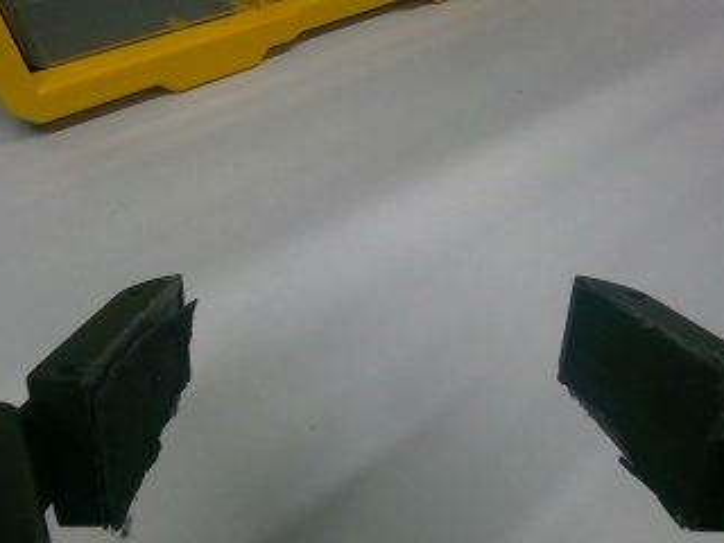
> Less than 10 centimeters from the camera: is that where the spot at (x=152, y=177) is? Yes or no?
No.
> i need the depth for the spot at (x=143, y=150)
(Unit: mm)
233 millimeters.
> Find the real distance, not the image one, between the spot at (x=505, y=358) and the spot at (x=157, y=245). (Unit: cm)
15 centimeters.
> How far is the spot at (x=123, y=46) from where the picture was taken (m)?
0.24 meters.
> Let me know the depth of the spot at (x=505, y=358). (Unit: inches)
7 inches.
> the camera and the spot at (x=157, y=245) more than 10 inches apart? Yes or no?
No.
